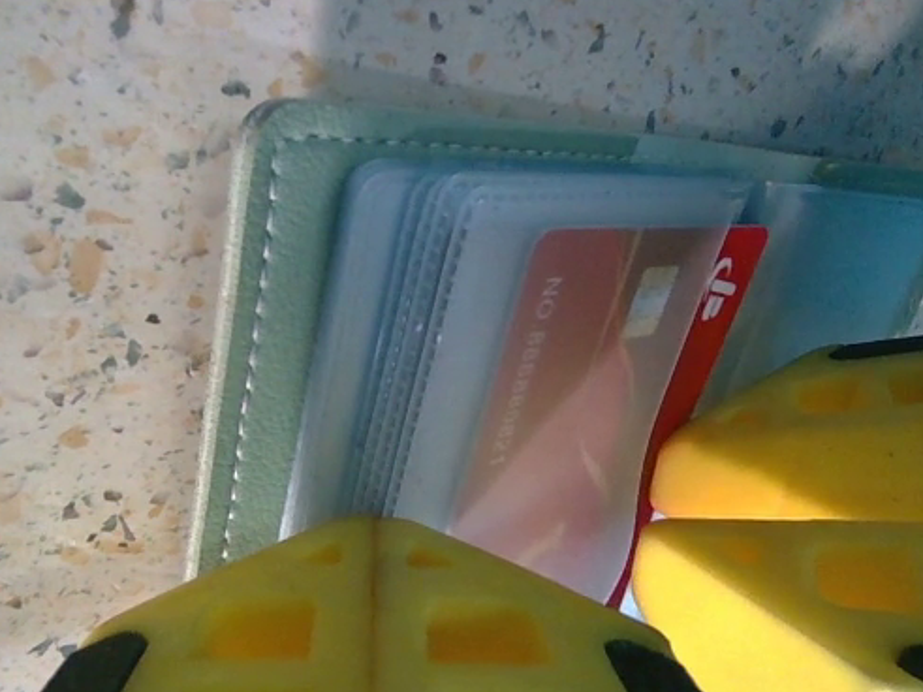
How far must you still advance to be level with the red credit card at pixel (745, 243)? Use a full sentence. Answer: Along where the gripper points, the separation between its tips and the red credit card at pixel (745, 243) is 3.7 centimeters.
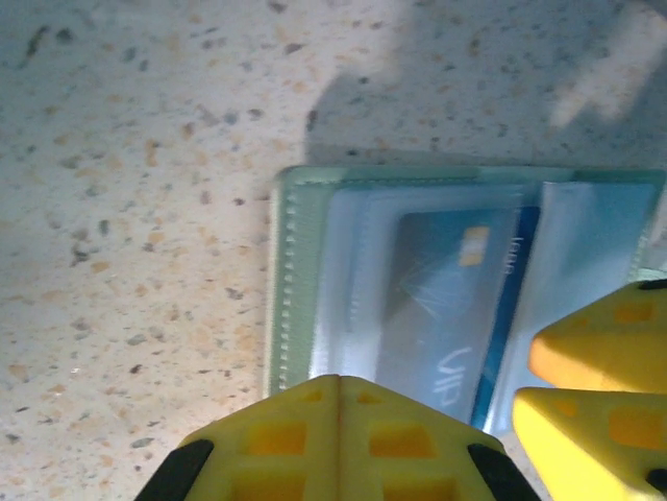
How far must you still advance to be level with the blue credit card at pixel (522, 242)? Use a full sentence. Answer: Along where the gripper points, the separation between its tips and the blue credit card at pixel (522, 242) is 4.2 centimeters.
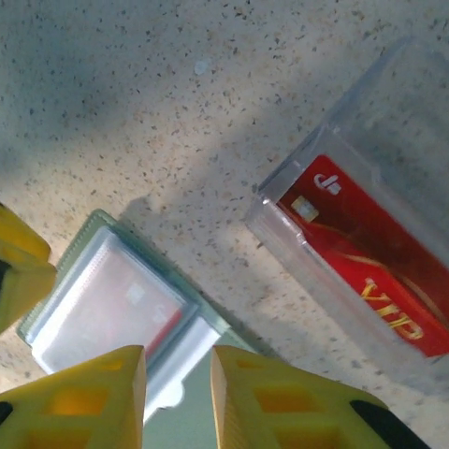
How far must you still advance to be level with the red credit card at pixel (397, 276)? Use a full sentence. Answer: Along where the gripper points, the separation between its tips and the red credit card at pixel (397, 276) is 4.4 centimeters.
